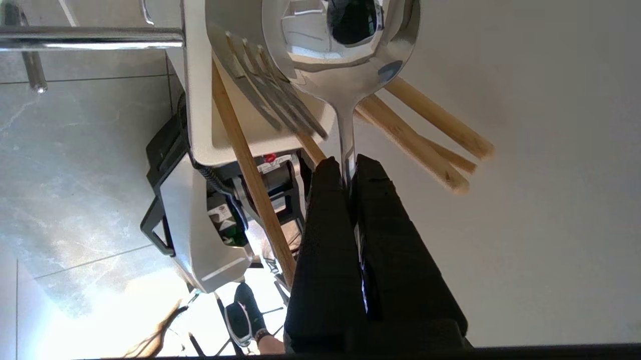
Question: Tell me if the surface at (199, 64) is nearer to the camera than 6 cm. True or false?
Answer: false

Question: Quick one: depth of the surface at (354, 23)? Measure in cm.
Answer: roughly 10.4 cm

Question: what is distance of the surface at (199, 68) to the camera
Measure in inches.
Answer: roughly 5.1 in

